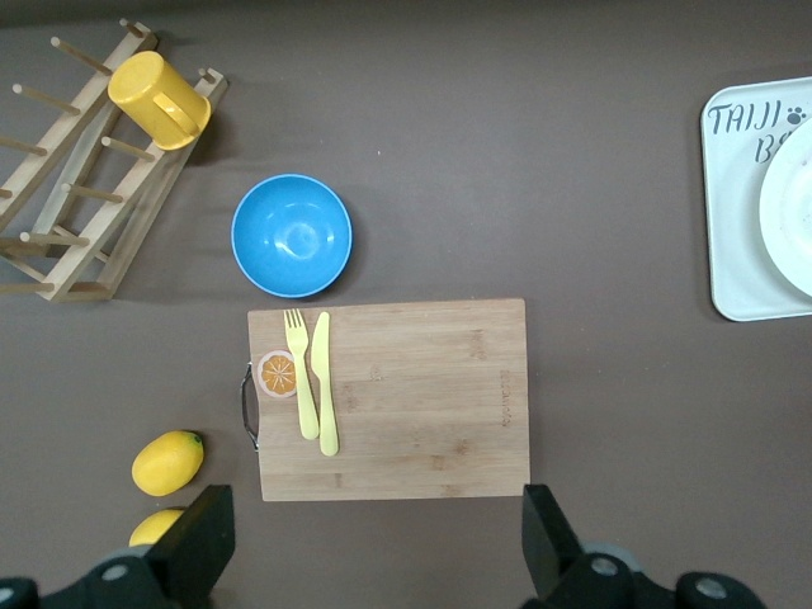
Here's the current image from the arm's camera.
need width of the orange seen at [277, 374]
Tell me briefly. Approximately 44 mm.
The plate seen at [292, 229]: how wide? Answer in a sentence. I'd estimate 135 mm.
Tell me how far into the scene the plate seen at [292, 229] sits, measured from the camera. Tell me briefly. 578 mm.
